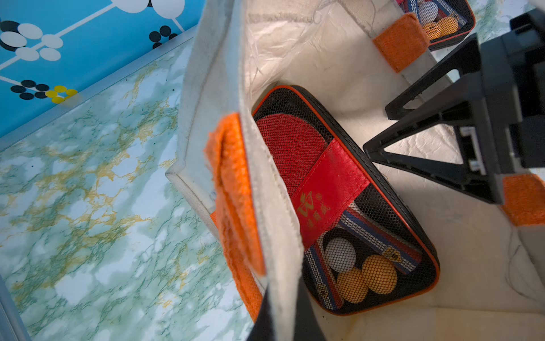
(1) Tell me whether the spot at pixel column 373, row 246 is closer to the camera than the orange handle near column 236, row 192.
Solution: No
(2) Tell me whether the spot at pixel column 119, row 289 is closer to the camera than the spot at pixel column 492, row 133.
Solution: No
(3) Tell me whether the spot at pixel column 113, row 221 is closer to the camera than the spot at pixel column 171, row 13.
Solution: Yes
